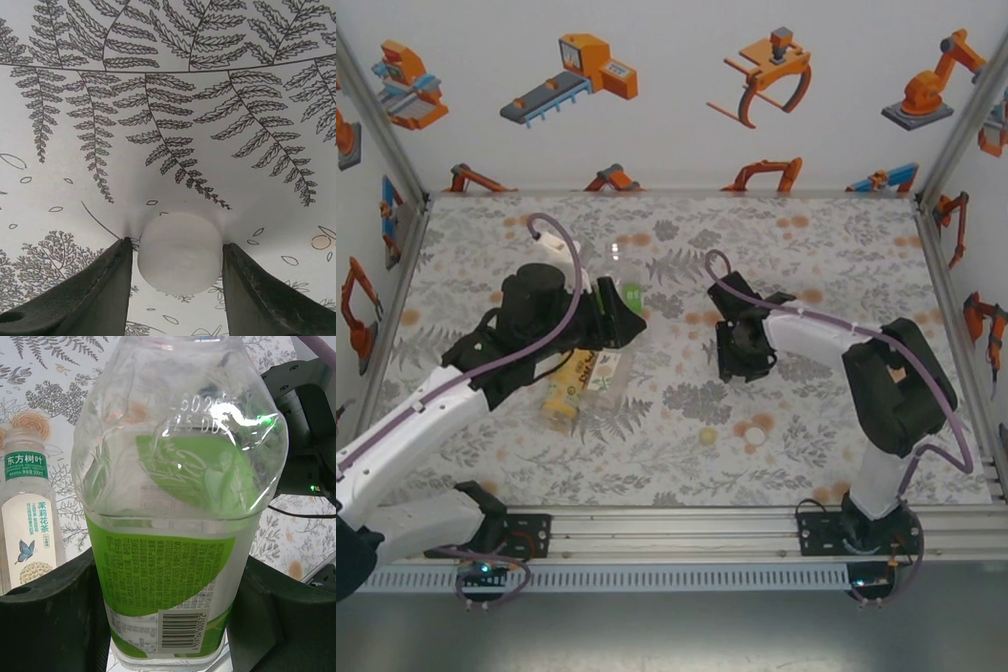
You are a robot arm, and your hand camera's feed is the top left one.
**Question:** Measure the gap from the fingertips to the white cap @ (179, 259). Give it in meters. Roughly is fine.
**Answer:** 0.01 m

